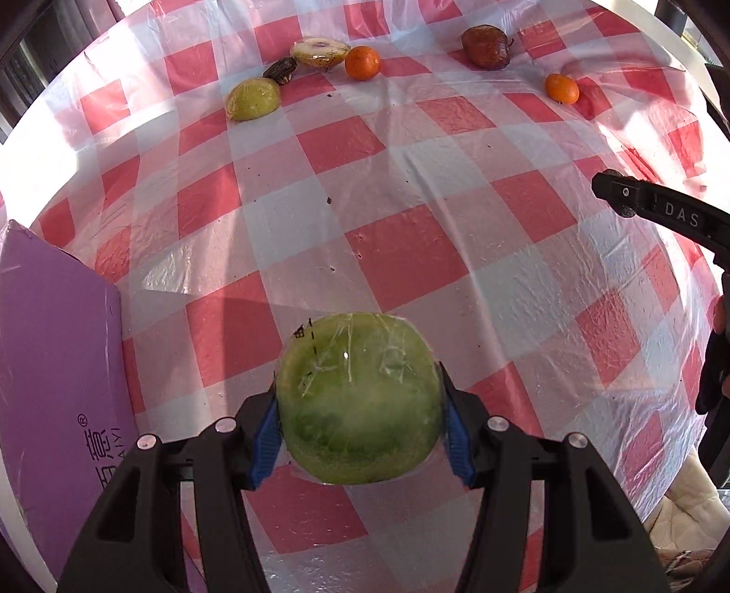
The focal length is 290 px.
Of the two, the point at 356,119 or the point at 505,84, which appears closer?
the point at 356,119

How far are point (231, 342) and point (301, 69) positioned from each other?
29.5 centimetres

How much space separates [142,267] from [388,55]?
1.163 feet

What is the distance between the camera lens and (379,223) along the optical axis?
174 mm

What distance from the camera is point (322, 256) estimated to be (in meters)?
0.168

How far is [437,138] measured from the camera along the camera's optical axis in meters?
0.201

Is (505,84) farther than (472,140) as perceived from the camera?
Yes

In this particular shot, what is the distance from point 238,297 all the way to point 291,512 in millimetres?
131

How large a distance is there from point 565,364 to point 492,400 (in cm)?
5.6

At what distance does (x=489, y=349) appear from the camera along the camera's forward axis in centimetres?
14.6

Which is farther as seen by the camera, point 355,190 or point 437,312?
point 355,190

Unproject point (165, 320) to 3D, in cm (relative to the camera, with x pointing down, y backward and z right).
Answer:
(1.6, -16.0, -13.6)

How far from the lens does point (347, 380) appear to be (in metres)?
0.088

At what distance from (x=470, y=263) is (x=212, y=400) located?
0.569ft

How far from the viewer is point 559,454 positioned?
0.062 meters

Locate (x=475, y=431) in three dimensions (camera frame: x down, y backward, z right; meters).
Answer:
(0.040, -0.075, 0.033)

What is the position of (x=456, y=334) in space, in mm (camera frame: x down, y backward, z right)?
(20, -150, 50)

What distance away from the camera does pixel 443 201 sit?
7.04 inches

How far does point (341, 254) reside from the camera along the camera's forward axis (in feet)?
0.553

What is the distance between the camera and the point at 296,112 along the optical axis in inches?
8.68

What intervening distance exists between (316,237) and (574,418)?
199 millimetres

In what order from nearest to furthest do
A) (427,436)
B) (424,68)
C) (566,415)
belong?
(427,436) → (566,415) → (424,68)

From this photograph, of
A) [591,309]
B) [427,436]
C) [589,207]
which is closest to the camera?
[427,436]
